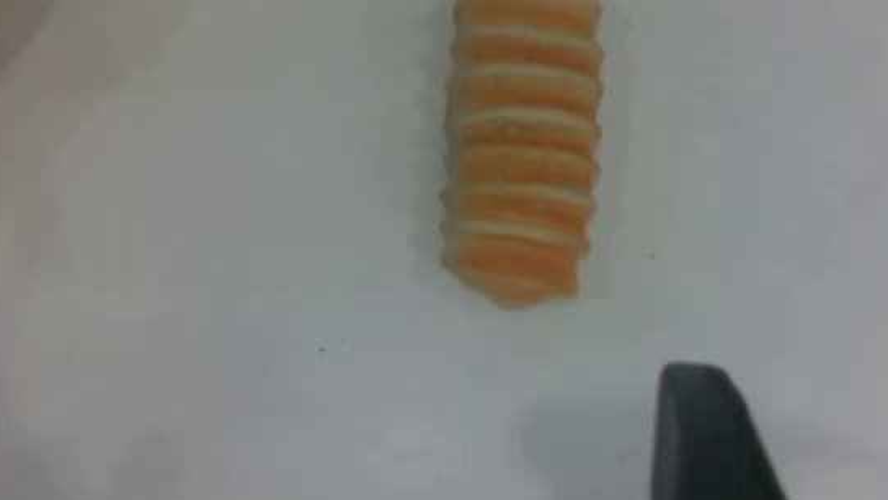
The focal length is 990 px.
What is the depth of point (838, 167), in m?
0.43
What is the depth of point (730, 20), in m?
0.45
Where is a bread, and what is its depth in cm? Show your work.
Position in the image: (526, 90)
Opposite edges: (447, 127), (599, 133)
Apparent size = √((599 - 447)² + (133 - 127)²) = 152 px
Real size ≈ 6.2 cm
Depth = focal length · real size / apparent size = 990 · 6.2 / 152 = 40.4 cm
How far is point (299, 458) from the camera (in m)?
0.40
